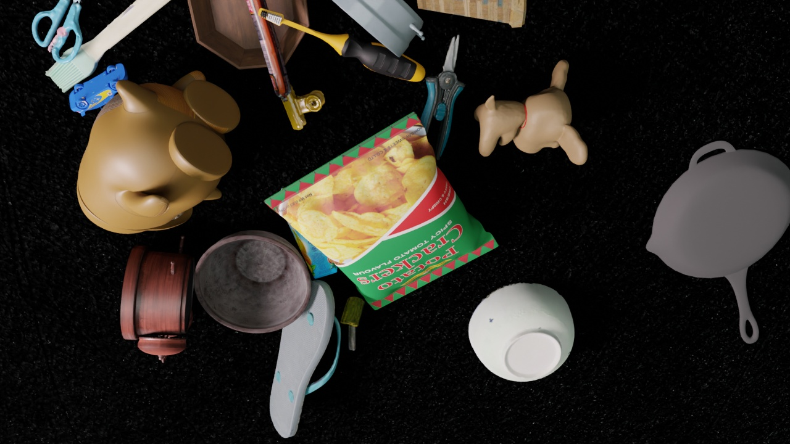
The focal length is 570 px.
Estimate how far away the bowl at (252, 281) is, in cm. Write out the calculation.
Edges: (193, 281), (311, 281)
Actual span ~ 15.5 cm
Apparent span = 311 - 193 = 118 px
Depth = focal length * actual span / apparent span = 570 * 15.5 / 118 = 74.9 cm
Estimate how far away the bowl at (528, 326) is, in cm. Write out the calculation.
Edges: (468, 332), (574, 332)
Actual span ~ 15.2 cm
Apparent span = 574 - 468 = 106 px
Depth = focal length * actual span / apparent span = 570 * 15.2 / 106 = 81.7 cm
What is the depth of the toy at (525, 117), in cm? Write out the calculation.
Edges: (478, 144), (586, 145)
Actual span ~ 12.5 cm
Apparent span = sqrt((586 - 478)**2 + (145 - 144)**2) = 108 px
Depth = focal length * actual span / apparent span = 570 * 12.5 / 108 = 66.0 cm
